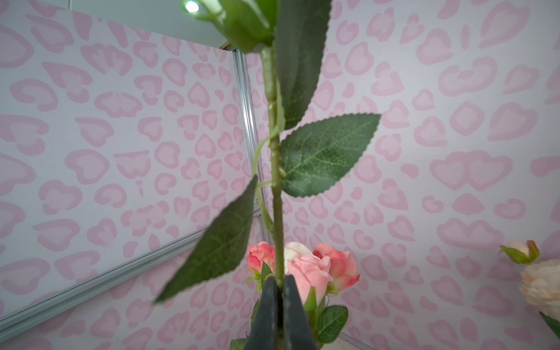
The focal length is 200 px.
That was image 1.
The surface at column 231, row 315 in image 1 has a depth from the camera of 69.8 cm.
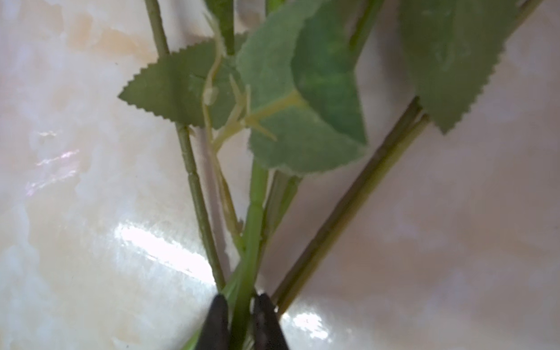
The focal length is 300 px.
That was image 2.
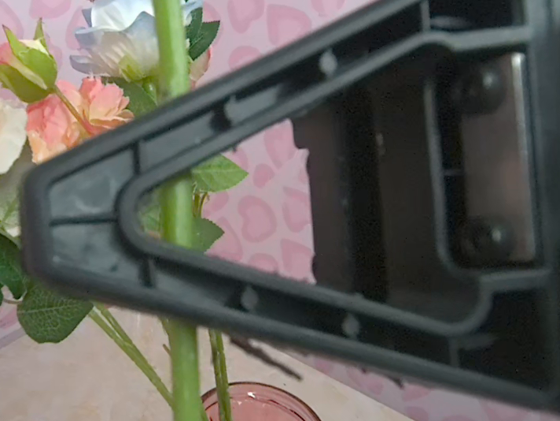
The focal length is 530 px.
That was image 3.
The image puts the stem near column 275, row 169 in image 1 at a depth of 8.1 cm.
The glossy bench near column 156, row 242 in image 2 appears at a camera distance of 11.7 cm.
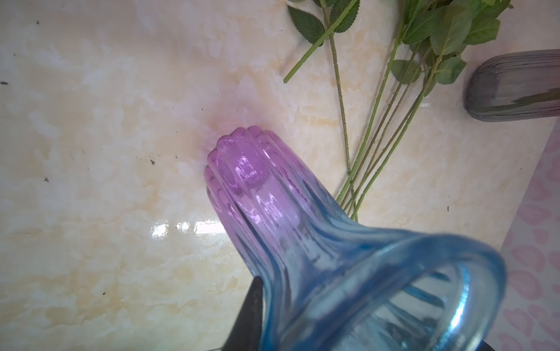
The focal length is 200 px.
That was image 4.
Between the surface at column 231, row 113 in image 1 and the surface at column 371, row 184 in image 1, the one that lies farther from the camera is the surface at column 231, row 113 in image 1.
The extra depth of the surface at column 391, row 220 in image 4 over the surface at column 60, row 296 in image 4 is 15.2 cm.
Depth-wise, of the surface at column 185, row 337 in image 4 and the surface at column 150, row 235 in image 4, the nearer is the surface at column 150, row 235 in image 4.
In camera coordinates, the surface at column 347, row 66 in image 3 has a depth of 8.5 cm.
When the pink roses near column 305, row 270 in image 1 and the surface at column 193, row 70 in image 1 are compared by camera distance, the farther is the surface at column 193, row 70 in image 1.
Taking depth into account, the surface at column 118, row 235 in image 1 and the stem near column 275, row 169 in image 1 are 56.5 cm apart.
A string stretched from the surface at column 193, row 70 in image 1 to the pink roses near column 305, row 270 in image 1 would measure 63.4 cm.
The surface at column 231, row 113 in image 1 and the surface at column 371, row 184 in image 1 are 51.6 cm apart.
